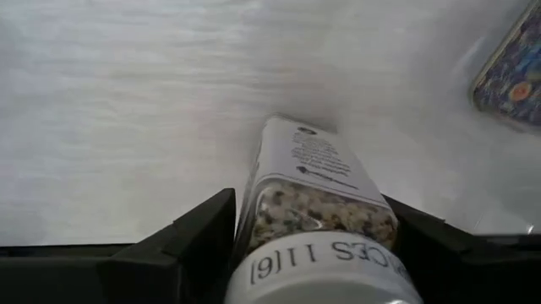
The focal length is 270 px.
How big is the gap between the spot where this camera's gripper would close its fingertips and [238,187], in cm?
5.8

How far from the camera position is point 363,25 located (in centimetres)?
12.2

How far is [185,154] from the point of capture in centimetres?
15.1

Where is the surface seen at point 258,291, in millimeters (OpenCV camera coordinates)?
(-3, 28, 56)

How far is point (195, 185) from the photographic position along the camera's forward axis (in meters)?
0.160

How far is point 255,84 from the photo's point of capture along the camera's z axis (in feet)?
0.441

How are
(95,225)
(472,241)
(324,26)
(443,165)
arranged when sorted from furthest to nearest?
(95,225), (443,165), (324,26), (472,241)

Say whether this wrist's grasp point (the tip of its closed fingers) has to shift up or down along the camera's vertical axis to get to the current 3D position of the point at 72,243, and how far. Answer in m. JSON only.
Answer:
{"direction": "down", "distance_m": 0.042}

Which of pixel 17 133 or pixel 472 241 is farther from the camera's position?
pixel 17 133

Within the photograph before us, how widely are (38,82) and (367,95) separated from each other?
0.545 ft

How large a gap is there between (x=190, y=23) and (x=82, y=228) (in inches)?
5.84

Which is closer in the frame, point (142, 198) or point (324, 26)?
point (324, 26)

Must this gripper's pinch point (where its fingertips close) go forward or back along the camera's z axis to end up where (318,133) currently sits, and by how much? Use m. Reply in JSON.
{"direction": "forward", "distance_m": 0.025}

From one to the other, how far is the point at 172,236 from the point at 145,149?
9.9cm

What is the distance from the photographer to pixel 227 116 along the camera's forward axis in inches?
5.58

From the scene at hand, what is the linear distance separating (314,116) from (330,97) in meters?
0.012

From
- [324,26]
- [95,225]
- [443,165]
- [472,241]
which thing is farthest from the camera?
[95,225]

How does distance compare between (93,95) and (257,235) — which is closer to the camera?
(257,235)

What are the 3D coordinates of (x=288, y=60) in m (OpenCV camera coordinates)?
(0.007, -0.044, 0.129)

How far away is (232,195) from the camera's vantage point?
0.109 m

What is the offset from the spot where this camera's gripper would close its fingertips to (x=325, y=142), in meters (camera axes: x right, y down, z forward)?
(0.012, -0.023, 0.012)

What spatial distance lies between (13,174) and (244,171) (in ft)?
0.456

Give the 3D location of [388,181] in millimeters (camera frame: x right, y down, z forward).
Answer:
(65, 16, 154)

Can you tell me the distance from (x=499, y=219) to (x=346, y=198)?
0.148 m

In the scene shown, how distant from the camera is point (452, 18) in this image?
4.69 inches

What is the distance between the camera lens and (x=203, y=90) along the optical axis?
0.137 meters

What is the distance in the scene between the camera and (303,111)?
139 mm
